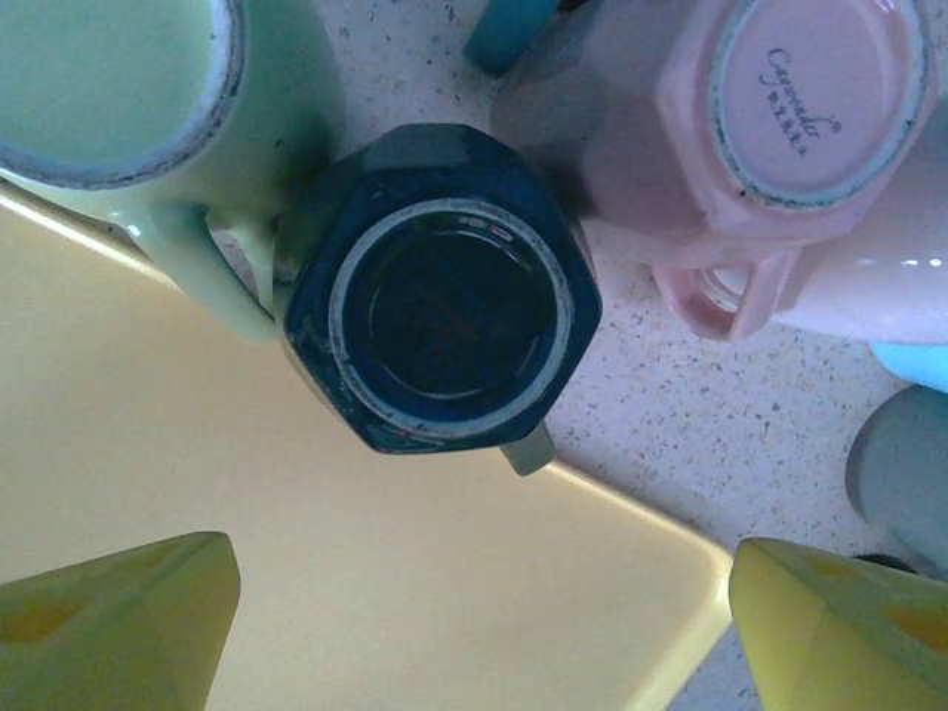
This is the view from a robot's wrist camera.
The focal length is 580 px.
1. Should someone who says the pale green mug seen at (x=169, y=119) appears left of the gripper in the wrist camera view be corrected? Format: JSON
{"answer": "no"}
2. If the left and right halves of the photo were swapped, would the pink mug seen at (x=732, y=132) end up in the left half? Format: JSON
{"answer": "yes"}
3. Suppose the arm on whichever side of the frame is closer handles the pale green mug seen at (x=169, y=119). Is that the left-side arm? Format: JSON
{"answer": "yes"}
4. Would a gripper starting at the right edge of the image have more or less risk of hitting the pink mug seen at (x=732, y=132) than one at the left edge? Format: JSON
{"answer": "more"}
